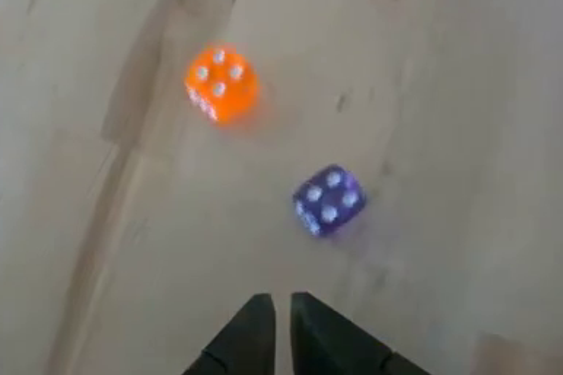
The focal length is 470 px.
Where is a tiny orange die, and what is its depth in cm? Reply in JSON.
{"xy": [219, 83], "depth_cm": 11.6}
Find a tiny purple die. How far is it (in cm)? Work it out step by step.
Pixel: (327, 202)
Opposite edges: (302, 220), (356, 178)
Apparent size = √((356 − 302)² + (220 − 178)²) = 68 px
Actual size ≈ 1.6 cm
Depth = focal length × actual size / apparent size = 470 × 1.6 / 68 = 11.1 cm
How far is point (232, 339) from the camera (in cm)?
7.9
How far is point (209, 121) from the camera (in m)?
0.128
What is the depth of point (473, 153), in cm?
12.2
